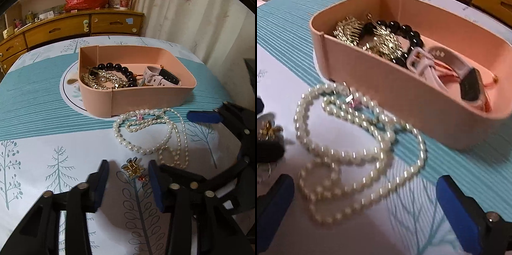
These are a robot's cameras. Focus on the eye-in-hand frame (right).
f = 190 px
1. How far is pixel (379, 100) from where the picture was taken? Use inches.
5.7 in.
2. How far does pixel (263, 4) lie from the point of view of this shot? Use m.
Close to 0.270 m.
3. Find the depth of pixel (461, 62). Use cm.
Roughly 15.5 cm.
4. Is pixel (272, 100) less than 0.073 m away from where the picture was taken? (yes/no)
no
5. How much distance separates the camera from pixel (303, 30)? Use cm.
Looks like 20.9 cm.
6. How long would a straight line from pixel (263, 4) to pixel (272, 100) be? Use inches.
Close to 11.9 in.
